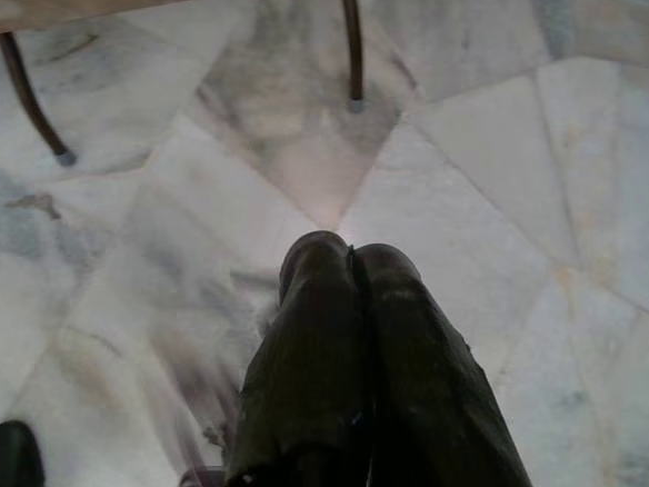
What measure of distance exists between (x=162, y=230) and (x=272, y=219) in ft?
0.550

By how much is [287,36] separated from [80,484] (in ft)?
2.421

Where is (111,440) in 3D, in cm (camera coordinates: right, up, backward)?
(-29.8, -27.6, -62.0)

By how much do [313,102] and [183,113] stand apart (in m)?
0.209

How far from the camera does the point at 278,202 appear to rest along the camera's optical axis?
0.681m

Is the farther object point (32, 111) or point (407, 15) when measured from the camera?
point (407, 15)

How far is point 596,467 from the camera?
64.6 cm

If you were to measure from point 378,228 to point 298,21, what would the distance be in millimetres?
373

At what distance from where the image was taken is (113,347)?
640 millimetres

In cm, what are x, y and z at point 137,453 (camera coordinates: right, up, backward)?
(-26.2, -29.1, -61.8)

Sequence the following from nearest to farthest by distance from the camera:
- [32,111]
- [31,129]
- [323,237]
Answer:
[323,237], [32,111], [31,129]

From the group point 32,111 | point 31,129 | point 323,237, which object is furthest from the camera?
point 31,129

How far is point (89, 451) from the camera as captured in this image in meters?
0.617

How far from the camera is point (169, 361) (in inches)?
25.13

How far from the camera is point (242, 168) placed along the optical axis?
68.9cm

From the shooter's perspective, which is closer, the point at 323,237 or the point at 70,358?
the point at 323,237

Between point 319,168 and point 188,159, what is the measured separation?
20.6 centimetres

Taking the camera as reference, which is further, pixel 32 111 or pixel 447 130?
pixel 447 130

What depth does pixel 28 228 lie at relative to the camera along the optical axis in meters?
0.663

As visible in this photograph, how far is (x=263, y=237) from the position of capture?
2.206 ft

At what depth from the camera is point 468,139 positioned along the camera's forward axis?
2.298 ft

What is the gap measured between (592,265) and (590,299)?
53 mm

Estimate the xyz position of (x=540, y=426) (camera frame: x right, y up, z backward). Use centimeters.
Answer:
(31.1, -26.3, -65.0)
